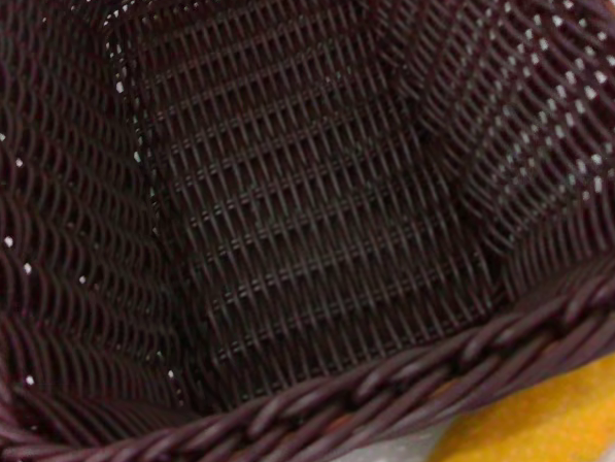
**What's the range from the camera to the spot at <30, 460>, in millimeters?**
138 millimeters

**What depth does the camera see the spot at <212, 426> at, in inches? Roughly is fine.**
5 inches

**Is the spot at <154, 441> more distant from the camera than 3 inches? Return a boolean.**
True

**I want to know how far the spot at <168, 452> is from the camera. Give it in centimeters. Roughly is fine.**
14 centimeters

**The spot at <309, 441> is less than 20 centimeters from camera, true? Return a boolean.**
True

